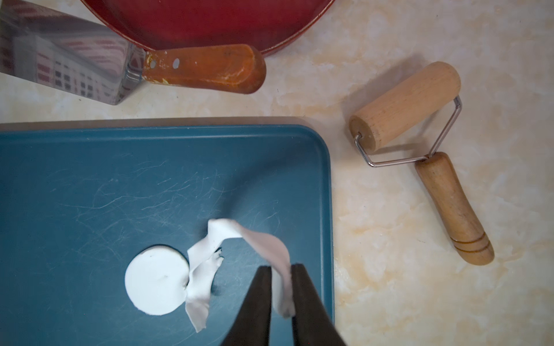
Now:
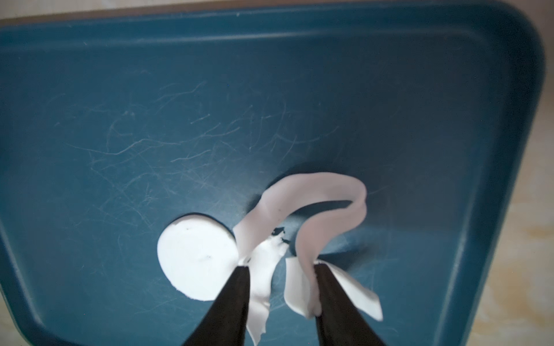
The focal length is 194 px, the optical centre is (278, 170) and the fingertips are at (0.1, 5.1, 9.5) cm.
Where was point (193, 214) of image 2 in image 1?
[156, 245]
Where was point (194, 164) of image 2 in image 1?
[158, 210]
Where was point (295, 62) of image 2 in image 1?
[221, 149]
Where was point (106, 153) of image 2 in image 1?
[91, 208]
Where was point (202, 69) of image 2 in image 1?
[166, 153]
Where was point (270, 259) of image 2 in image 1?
[211, 269]
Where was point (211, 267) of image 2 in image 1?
[167, 284]
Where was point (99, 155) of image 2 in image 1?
[85, 210]
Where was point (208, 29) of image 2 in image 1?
[171, 133]
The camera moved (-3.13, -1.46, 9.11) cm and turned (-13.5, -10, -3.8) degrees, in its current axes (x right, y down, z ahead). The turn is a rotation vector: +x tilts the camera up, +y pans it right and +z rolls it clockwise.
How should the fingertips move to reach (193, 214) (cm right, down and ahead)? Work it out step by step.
In image 1: (156, 245)
Lens distortion: small, but non-square pixels can throw off triangulation
Depth ≈ 13.6 cm
Right of the camera ≈ -6.0 cm
Down from the camera ≈ 2.9 cm
From the fingertips = (right, down, depth) − fingertips = (-6.0, 2.9, 13.6) − (0.1, 5.1, 9.5) = (-6.1, -2.2, 4.1) cm
Between the fingers? no
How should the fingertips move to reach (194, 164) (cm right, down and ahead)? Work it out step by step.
In image 1: (158, 210)
Lens distortion: small
Corrected for the turn = (158, 210) rotated by (13.5, 10, 3.8) degrees = (201, 156)
Parallax in y = 156 − 164 = -8 px, too small to triangulate
Depth ≈ 12.8 cm
Right of the camera = (x − centre x) × depth ÷ focal length = (194 − 278) × 12.8 ÷ 194 = -5.5 cm
Down from the camera = (y − centre y) × depth ÷ focal length = (164 − 170) × 12.8 ÷ 194 = -0.4 cm
From the fingertips = (right, down, depth) − fingertips = (-5.5, -0.4, 12.8) − (0.1, 5.1, 9.5) = (-5.6, -5.5, 3.3) cm
Between the fingers? no
